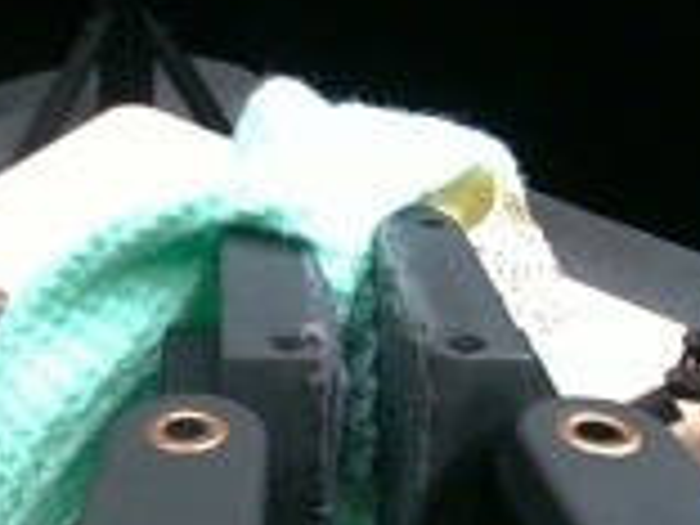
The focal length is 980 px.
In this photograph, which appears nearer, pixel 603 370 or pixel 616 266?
pixel 603 370

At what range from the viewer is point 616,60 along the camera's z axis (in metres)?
1.454

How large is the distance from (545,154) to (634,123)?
15.1 centimetres

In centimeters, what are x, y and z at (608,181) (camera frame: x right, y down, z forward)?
(39.7, -12.8, 156.4)

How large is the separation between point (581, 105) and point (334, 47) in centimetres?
41.7

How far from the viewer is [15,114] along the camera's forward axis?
1969 millimetres

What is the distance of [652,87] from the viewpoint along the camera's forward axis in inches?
57.19

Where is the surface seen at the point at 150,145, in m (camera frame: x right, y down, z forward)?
(-0.146, -0.085, 0.694)

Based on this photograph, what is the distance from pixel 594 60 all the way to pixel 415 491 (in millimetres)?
1465

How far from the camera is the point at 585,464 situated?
0.070 meters

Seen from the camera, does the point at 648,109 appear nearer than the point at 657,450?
No

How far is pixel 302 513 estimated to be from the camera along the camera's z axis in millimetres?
80

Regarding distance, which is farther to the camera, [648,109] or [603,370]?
[648,109]

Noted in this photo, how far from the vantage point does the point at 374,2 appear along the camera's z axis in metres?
1.566

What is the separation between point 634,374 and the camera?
57.8cm

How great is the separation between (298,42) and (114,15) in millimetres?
334

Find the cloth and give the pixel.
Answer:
[78,352]

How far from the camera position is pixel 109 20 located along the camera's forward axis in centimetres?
169.2
